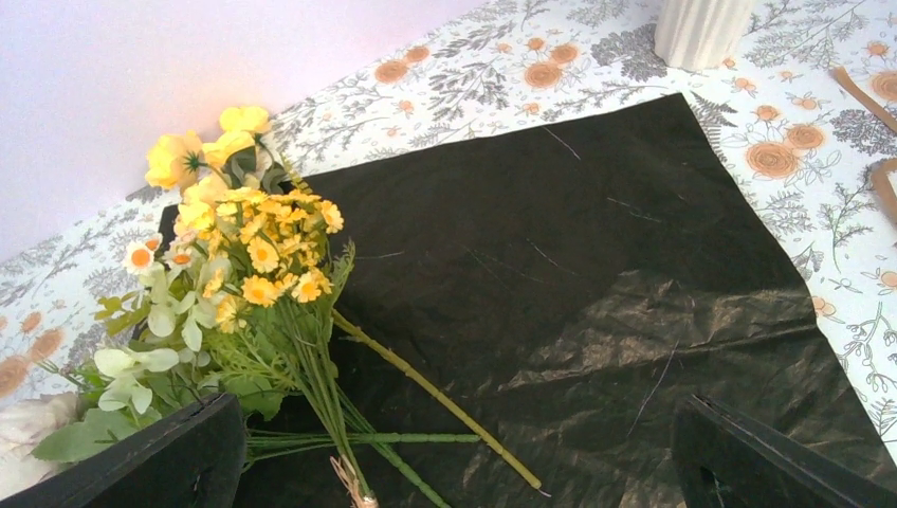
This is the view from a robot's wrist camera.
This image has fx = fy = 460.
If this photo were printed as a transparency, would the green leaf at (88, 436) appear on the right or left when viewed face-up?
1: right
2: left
2

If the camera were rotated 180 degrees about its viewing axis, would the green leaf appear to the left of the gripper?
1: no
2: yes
1

